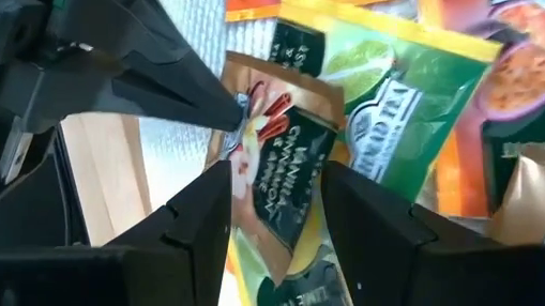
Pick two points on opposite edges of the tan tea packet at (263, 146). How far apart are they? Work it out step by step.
Actual size ≈ 7.3 cm
Edges: (232, 237), (290, 70)
Apparent size = sqrt((290 - 232)^2 + (237 - 70)^2) = 177 px
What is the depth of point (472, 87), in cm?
8.6
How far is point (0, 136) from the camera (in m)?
0.14
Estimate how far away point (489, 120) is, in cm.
8.4
